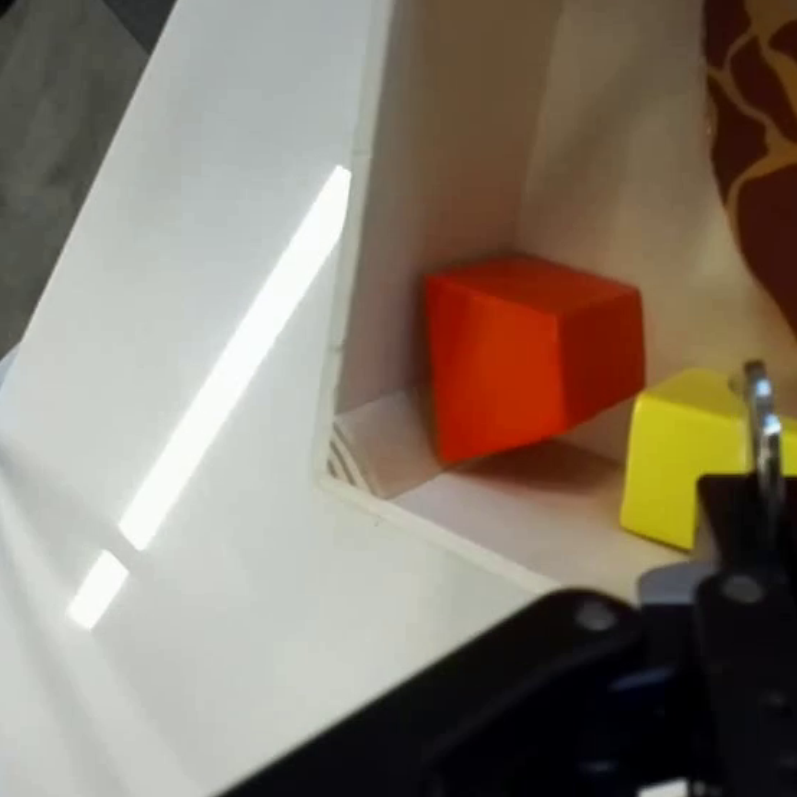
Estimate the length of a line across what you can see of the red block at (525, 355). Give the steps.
Actual size ≈ 4.8 cm
Endpoints: (432, 363), (643, 345)
Apparent size = sqrt((643 - 432)^2 + (363 - 345)^2) = 212 px
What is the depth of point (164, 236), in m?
0.313
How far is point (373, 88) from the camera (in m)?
0.191
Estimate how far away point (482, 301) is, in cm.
21.1
